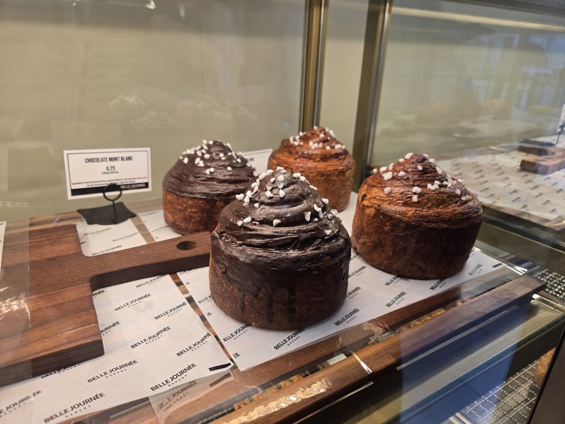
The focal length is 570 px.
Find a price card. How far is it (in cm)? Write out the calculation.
Pixel: (107, 171)
Edges: (66, 174), (150, 167)
Size in pixels = sqrt((150 - 66)**2 + (174 - 167)**2) = 84 px
True size ~ 8.0 cm
Depth = focal length * true size / size in pixels = 570 * 8.0 / 84 = 54.3 cm
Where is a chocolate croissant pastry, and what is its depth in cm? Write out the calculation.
Pixel: (279, 255)
Edges: (276, 328), (283, 169)
Size in pixels = sqrt((283 - 276)**2 + (328 - 169)**2) = 159 px
True size ~ 11.5 cm
Depth = focal length * true size / size in pixels = 570 * 11.5 / 159 = 41.2 cm
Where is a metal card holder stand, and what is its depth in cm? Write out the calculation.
Pixel: (108, 210)
Edges: (86, 219), (123, 203)
Size in pixels = sqrt((123 - 86)**2 + (219 - 203)**2) = 40 px
True size ~ 4.1 cm
Depth = focal length * true size / size in pixels = 570 * 4.1 / 40 = 58.4 cm
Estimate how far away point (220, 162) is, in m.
0.54
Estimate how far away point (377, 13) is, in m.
0.65
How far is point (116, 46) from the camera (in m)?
0.56
